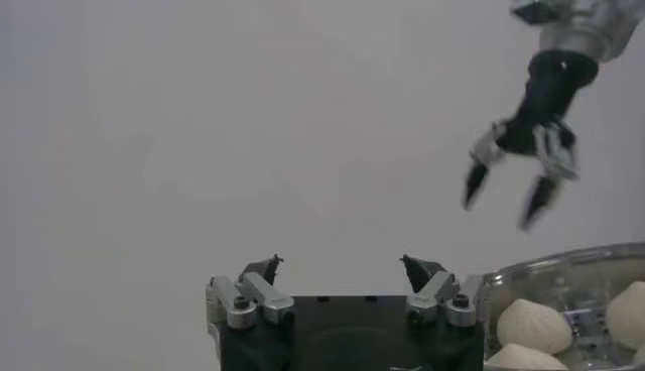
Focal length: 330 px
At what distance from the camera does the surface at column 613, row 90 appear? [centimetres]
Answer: 73.1 cm.
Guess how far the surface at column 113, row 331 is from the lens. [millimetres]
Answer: 552 mm.
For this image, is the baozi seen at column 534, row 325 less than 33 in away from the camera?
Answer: Yes.
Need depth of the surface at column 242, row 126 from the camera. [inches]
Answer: 24.0 in.
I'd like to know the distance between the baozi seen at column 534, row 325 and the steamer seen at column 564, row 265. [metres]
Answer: 0.098 m.
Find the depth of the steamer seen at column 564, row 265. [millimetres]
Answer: 408 mm.
